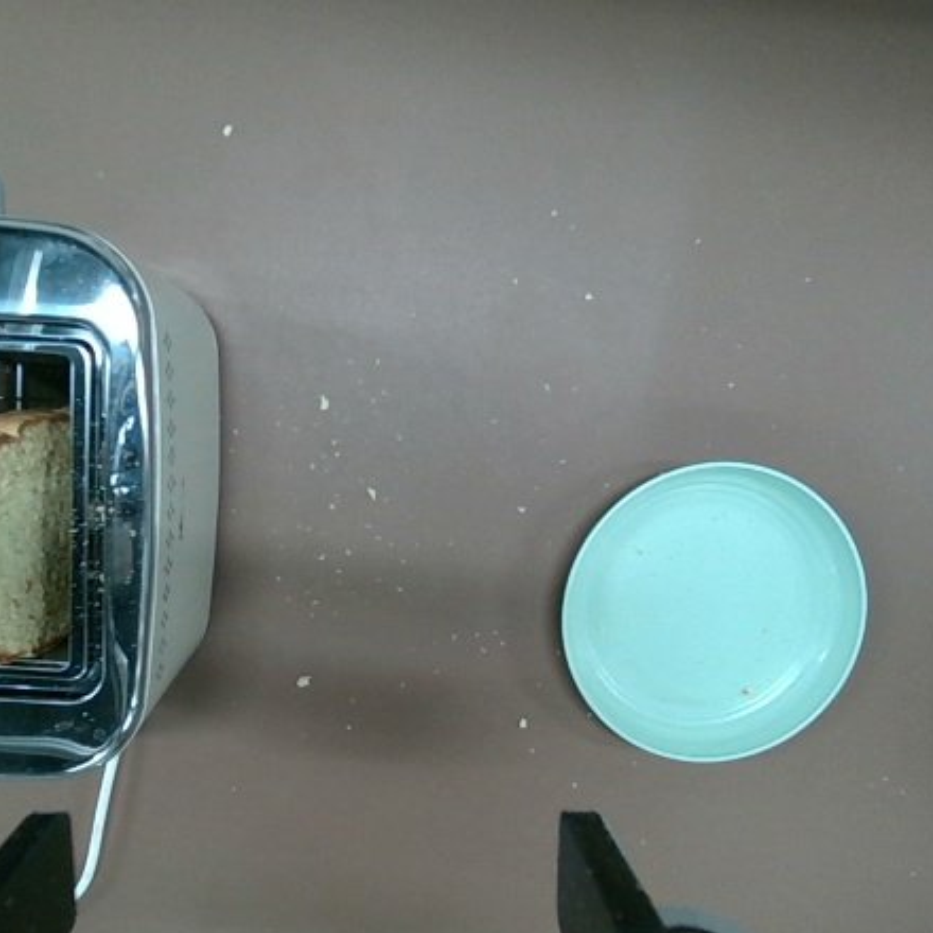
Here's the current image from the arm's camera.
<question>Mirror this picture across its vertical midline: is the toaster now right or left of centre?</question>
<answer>right</answer>
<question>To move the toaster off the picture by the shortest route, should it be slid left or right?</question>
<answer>left</answer>
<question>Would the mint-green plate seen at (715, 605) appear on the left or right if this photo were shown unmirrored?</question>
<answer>right</answer>
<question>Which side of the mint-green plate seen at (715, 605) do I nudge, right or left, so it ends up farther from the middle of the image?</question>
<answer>left</answer>
